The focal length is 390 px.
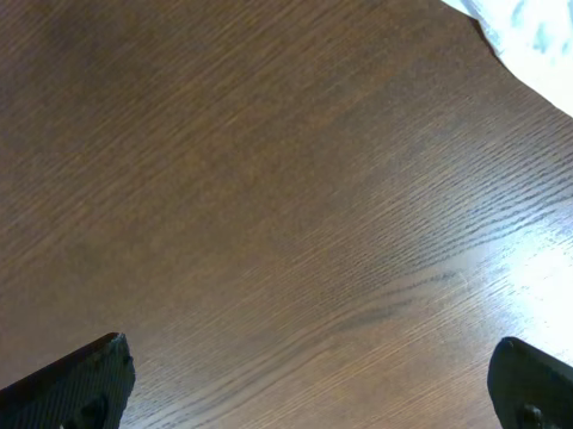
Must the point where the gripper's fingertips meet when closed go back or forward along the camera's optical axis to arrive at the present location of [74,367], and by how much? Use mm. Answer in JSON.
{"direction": "back", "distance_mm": 19}

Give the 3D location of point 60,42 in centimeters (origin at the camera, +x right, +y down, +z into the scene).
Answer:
(-13.4, -10.3, 23.6)

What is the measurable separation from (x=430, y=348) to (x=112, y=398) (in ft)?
0.797

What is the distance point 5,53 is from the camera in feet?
0.788

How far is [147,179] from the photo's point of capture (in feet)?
0.838

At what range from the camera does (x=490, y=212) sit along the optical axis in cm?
24.7

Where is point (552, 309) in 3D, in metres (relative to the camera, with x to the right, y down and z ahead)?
(0.190, 0.068, 0.263)

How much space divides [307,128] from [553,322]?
0.733ft

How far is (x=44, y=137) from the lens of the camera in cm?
25.2

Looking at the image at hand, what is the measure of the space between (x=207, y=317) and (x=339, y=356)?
0.100 meters

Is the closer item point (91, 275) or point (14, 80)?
point (14, 80)

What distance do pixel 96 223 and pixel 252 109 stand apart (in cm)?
13.0

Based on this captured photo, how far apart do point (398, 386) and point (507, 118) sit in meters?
0.205

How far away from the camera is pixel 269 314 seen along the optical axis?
0.276 meters

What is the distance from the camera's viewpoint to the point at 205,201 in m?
0.257

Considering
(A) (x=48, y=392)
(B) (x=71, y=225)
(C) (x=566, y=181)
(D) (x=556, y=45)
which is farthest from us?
(B) (x=71, y=225)

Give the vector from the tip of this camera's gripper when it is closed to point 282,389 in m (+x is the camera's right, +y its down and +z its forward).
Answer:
(-0.008, 0.097, 0.197)

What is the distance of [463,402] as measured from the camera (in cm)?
28.7

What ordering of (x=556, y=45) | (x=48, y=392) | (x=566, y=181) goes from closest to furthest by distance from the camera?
(x=48, y=392)
(x=556, y=45)
(x=566, y=181)

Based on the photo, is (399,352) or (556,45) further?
(399,352)

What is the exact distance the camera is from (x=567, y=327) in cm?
26.6

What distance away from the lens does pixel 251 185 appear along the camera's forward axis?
0.252 metres

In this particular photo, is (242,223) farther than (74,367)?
Yes

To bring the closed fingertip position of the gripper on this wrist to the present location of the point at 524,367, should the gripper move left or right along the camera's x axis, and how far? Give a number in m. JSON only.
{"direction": "right", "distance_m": 0.045}

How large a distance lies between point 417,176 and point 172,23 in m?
0.175

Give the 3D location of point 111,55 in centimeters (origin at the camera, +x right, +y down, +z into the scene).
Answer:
(-10.4, -9.5, 23.6)

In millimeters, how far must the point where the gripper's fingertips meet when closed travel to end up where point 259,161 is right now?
169
